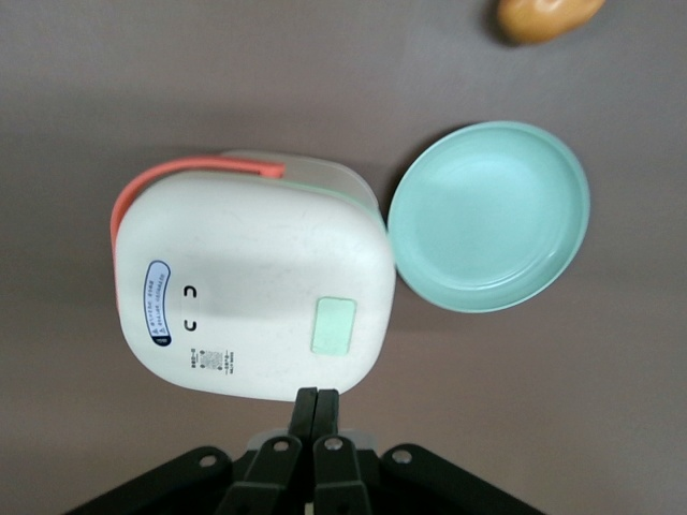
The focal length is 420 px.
Give the depth of pixel (154,320) relative to the camera. I need it in mm. A rough figure will do.
about 270 millimeters
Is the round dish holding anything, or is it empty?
The round dish is empty.
For this image, determine the depth of the spot @ (334,325). I need it in mm. A rough figure will do.
about 270 millimeters
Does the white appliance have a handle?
Yes, it does.
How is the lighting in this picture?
Rather dim and soft, with darker corners.
